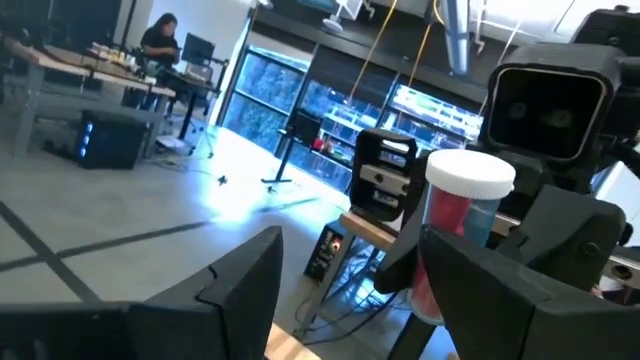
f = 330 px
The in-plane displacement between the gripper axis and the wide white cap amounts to 3 centimeters to the right and 3 centimeters up.
